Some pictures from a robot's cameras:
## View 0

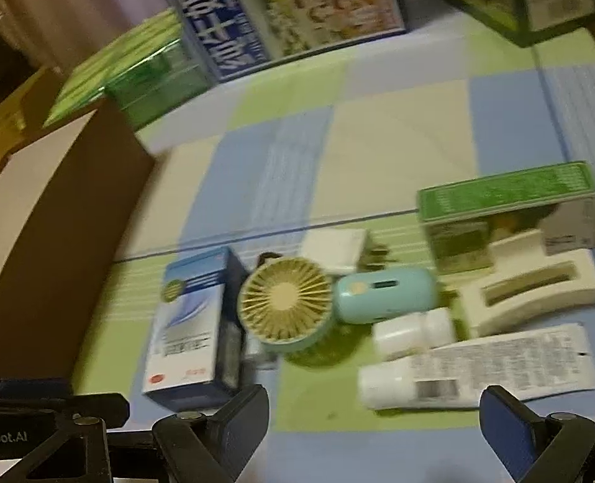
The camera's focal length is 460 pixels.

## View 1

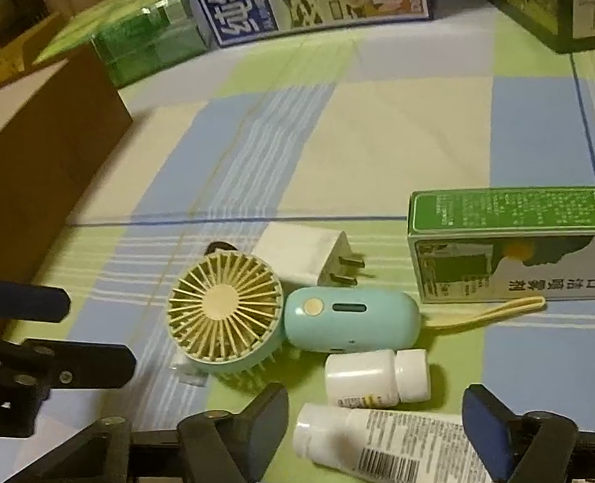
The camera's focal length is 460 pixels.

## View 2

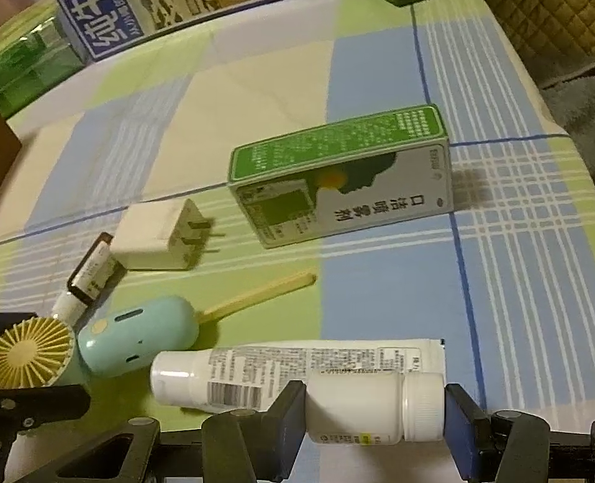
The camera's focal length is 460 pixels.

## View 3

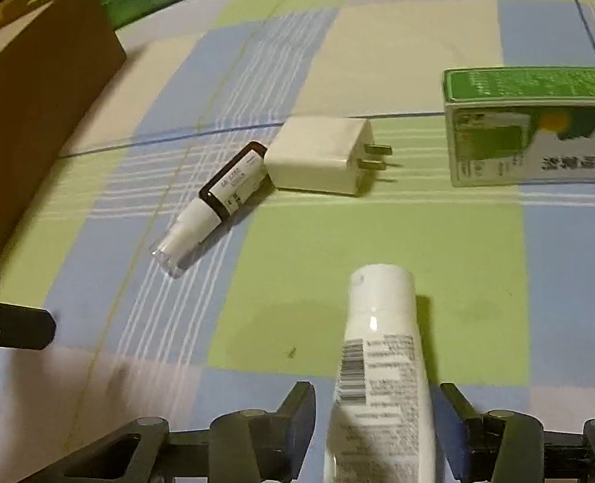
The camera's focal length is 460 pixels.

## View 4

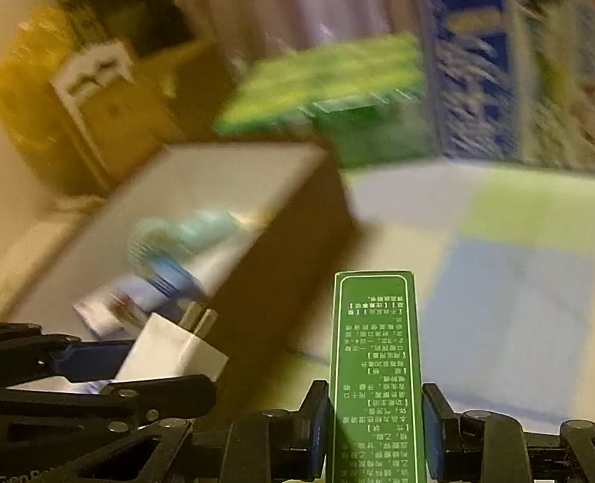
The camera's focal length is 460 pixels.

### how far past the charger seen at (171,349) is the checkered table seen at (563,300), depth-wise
143 mm

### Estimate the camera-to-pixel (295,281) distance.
410 mm

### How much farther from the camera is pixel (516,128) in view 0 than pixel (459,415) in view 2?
267 mm

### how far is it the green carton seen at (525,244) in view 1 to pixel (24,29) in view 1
2150 mm

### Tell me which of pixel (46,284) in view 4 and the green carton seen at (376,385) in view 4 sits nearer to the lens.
the green carton seen at (376,385) in view 4

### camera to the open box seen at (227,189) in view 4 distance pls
561 mm

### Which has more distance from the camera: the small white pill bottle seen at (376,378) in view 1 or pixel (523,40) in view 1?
pixel (523,40) in view 1

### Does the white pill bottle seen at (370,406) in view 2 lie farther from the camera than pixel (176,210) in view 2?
no

